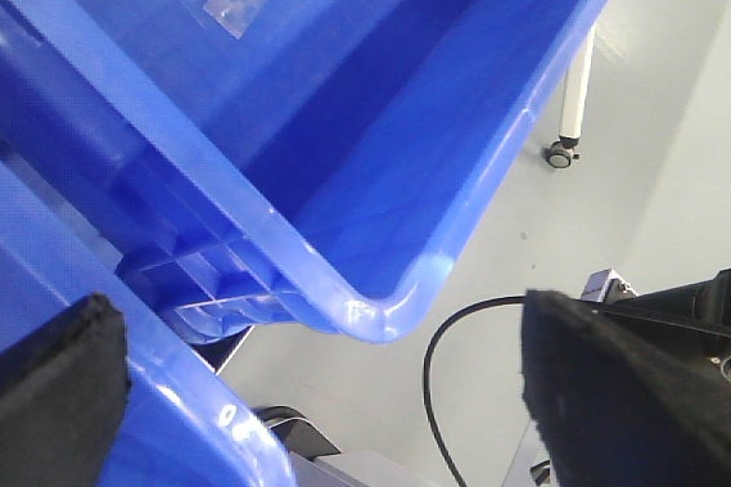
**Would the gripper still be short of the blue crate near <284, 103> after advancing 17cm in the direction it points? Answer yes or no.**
yes

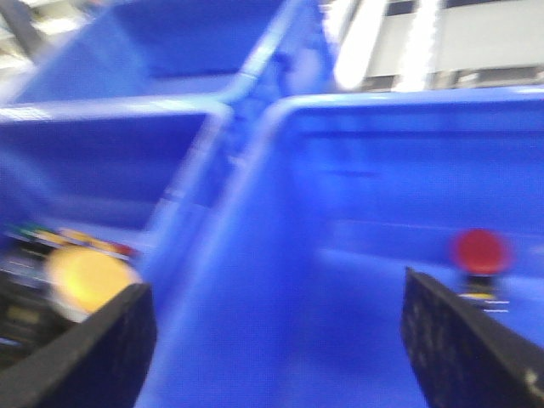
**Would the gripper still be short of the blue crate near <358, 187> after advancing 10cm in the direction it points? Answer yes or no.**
yes

